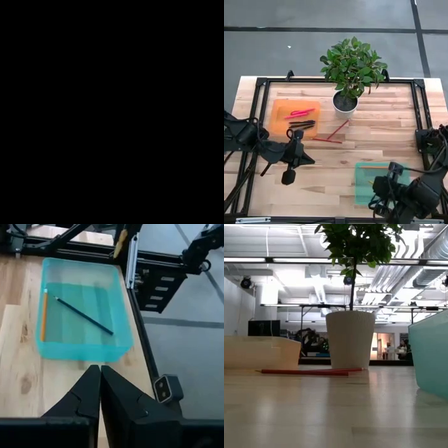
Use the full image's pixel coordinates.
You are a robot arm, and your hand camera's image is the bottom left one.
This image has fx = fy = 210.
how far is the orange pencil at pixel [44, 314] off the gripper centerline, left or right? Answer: 10.4cm left
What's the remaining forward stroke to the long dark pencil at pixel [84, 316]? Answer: 40.6cm
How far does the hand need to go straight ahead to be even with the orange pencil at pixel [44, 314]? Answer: 39.2cm
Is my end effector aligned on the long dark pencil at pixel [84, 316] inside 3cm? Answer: No
